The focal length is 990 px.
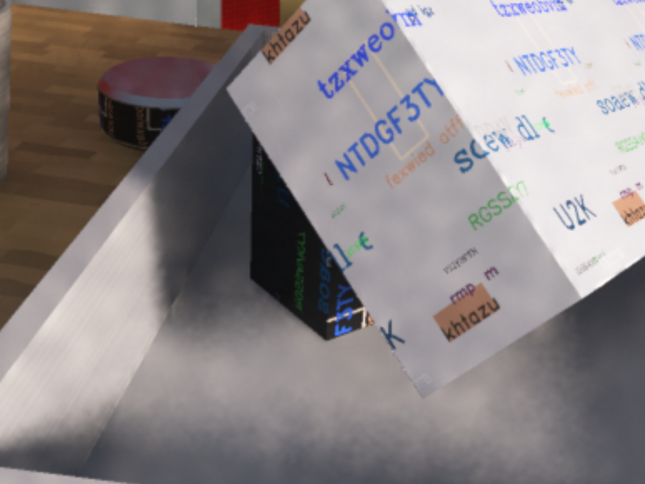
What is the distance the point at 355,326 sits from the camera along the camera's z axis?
1.423ft

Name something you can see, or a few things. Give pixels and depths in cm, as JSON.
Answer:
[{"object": "box", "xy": [499, 134], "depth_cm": 27.5}]

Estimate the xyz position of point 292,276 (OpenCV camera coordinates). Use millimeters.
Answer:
(-13, 15, 437)

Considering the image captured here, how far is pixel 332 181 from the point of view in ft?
0.986

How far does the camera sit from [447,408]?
1.281ft

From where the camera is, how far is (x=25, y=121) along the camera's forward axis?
2.081ft

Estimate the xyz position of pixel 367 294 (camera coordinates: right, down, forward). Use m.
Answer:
(0.014, 0.016, 0.302)

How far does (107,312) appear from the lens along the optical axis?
0.360 m

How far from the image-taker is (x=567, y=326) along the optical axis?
44.7cm

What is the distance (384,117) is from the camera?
28.4cm

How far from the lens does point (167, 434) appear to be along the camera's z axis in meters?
0.370
